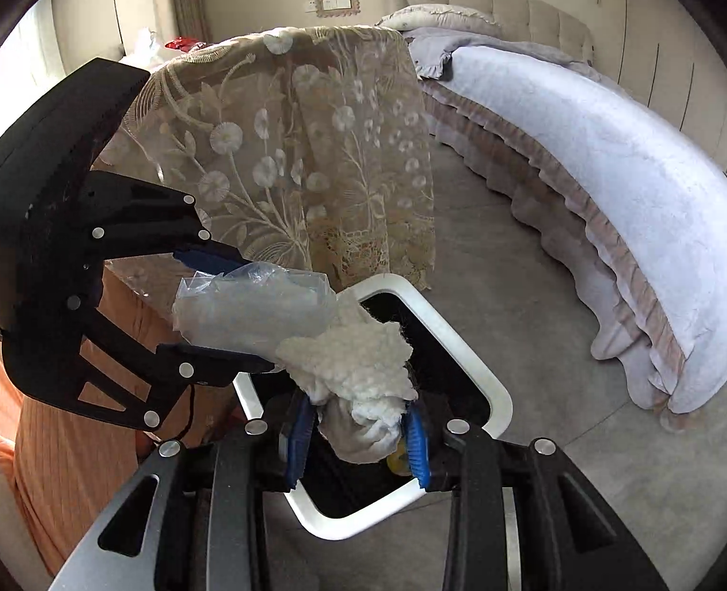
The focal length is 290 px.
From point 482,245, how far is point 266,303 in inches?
29.18

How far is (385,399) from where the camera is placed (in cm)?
8.5

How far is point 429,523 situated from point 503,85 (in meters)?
1.08

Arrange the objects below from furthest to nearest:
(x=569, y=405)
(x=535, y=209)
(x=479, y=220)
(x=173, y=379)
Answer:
(x=479, y=220) → (x=535, y=209) → (x=569, y=405) → (x=173, y=379)

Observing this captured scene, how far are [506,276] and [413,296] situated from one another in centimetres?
49.7

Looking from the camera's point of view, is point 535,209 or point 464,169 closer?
point 535,209

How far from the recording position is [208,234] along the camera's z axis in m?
0.14

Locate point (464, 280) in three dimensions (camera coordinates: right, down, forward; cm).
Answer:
(24.7, -3.7, 69.1)

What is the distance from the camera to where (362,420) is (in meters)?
0.09

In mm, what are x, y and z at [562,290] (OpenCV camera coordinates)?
(517, -16, 636)

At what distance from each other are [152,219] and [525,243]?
863mm

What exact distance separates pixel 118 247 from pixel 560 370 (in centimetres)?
71.0

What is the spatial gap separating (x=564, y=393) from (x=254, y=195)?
2.102ft

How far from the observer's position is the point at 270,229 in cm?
22.8

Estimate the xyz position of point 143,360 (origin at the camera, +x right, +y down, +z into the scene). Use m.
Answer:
(-0.090, 0.026, 0.093)

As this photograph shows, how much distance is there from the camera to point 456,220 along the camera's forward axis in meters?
0.83

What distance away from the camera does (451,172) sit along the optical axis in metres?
1.01

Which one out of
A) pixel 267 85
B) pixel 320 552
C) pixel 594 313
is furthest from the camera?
pixel 594 313

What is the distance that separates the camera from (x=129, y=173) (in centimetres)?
14.9

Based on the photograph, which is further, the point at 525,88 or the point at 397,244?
the point at 525,88

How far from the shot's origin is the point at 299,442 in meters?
0.07

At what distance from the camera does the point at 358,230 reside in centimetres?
30.6
